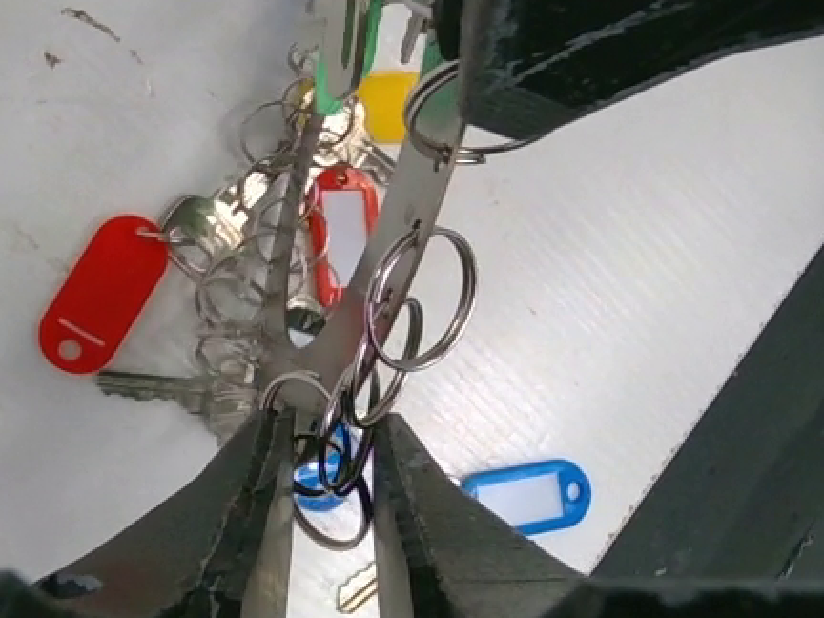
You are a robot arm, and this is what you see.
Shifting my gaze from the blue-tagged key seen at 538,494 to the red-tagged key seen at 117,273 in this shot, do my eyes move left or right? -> Left.
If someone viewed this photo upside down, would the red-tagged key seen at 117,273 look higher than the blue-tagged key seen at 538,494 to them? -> No.
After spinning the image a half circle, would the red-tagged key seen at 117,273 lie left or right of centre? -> Right.
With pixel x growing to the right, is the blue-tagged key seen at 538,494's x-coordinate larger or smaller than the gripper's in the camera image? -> Larger.
